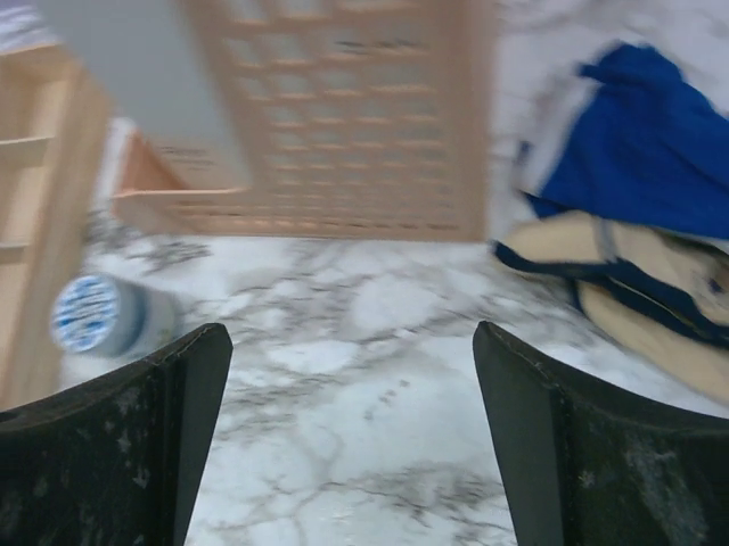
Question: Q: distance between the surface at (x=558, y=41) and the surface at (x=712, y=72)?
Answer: Between the surface at (x=558, y=41) and the surface at (x=712, y=72), the distance is 11.1 centimeters.

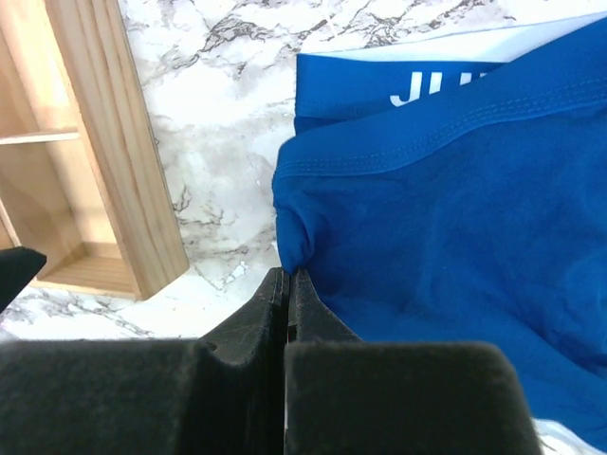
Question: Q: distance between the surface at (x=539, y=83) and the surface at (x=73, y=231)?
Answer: Between the surface at (x=539, y=83) and the surface at (x=73, y=231), the distance is 34.3 centimeters.

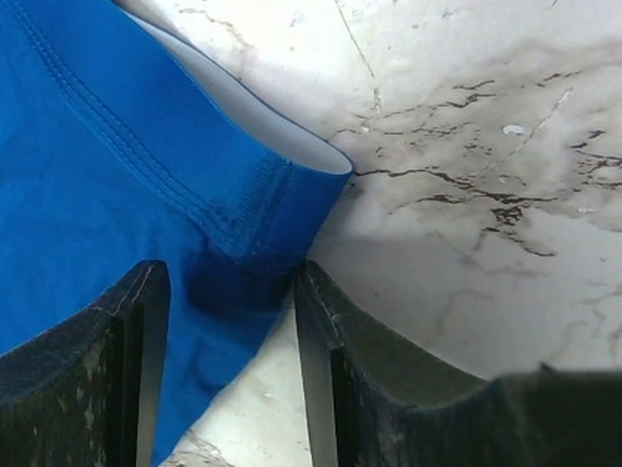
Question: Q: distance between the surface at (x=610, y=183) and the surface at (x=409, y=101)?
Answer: Between the surface at (x=610, y=183) and the surface at (x=409, y=101), the distance is 4.1 centimeters.

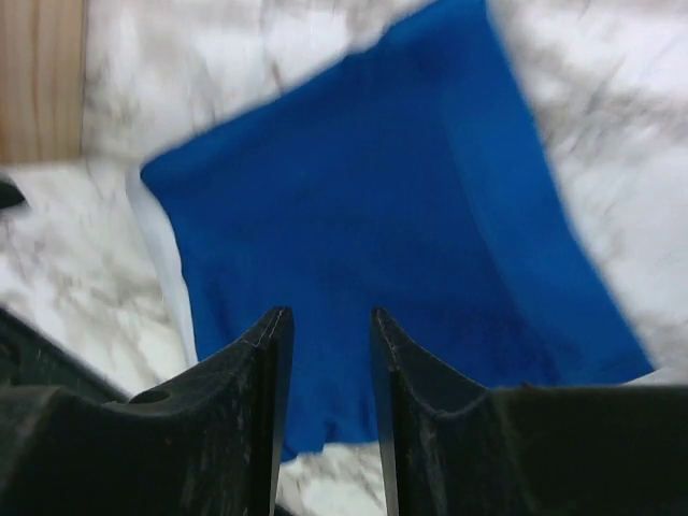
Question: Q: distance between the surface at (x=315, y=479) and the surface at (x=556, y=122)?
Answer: Between the surface at (x=315, y=479) and the surface at (x=556, y=122), the distance is 22.8 centimeters.

